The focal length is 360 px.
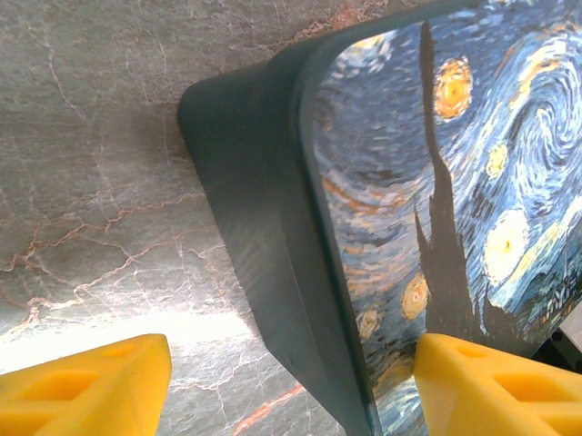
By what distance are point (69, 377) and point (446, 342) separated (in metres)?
0.082

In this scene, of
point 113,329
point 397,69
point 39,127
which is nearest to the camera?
point 397,69

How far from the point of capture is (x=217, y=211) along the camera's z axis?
123 mm

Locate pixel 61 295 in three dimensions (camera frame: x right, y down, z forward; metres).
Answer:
(-0.071, 0.024, 0.111)

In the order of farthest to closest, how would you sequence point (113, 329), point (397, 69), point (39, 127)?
point (113, 329) → point (39, 127) → point (397, 69)

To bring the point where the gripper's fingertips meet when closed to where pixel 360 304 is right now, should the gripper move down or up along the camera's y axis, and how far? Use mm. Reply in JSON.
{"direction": "up", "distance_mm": 17}

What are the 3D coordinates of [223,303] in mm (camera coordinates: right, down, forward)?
(-25, 34, 144)

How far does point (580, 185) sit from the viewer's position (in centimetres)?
12.2

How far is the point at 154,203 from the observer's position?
12.0 cm

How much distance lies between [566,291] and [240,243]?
0.131m

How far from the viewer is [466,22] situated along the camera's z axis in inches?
2.80

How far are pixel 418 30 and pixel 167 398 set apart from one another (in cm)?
14.8

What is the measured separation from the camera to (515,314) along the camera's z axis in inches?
4.69

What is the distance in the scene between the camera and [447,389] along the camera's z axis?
0.250 ft

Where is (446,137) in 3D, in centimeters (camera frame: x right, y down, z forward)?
(3.4, -1.7, 7.6)

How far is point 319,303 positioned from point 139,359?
0.041 metres

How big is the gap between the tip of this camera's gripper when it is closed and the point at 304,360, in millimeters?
19

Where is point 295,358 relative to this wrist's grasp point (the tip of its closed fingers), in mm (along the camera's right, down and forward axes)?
(2, 12, 25)

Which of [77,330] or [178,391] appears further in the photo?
[178,391]

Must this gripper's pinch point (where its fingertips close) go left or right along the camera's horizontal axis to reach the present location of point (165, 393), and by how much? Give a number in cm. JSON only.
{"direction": "left", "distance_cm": 3.3}

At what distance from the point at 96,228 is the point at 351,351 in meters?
0.086

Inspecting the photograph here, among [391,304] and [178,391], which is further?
[178,391]

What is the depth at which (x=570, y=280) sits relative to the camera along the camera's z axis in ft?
0.462

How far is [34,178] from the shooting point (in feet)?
0.331

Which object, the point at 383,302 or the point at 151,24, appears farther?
the point at 151,24

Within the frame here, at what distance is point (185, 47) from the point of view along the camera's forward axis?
11.4 cm
